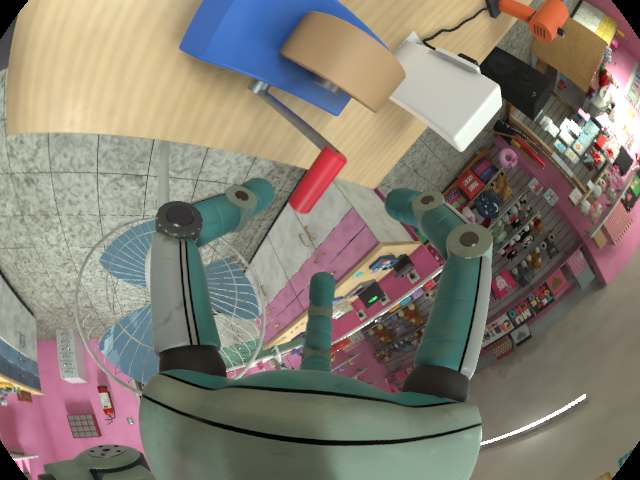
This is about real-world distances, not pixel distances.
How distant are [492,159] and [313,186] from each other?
4369 mm

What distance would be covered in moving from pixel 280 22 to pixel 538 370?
382.3 cm

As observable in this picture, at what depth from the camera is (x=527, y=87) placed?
3.430 ft

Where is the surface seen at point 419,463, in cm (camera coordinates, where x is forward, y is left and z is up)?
(2.1, -1.6, -3.6)

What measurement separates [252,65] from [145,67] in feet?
0.508

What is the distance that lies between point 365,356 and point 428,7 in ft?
17.330

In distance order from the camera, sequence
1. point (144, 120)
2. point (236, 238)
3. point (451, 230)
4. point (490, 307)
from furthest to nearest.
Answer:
point (490, 307), point (236, 238), point (144, 120), point (451, 230)

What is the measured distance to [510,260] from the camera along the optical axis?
9.020ft

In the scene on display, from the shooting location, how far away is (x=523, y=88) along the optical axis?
3.533ft

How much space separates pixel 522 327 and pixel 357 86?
13.707 feet

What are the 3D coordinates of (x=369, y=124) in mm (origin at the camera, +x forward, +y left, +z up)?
(432, -105, 245)

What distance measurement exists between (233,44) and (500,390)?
13.030 feet

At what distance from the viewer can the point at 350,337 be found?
4.223 m

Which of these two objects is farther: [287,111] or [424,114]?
[424,114]

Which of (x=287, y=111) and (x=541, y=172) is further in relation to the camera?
(x=541, y=172)

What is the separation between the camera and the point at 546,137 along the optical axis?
182.4 centimetres

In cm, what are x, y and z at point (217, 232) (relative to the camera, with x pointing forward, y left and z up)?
(8.4, 4.1, 0.3)

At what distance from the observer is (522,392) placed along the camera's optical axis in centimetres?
155.7

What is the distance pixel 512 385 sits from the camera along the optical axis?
186.5 centimetres

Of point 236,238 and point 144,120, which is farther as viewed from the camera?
point 236,238

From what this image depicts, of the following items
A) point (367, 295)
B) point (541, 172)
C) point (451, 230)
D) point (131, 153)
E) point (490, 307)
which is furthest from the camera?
point (490, 307)

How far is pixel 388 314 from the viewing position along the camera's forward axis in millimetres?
4571

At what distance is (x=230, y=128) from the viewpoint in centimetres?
30.4
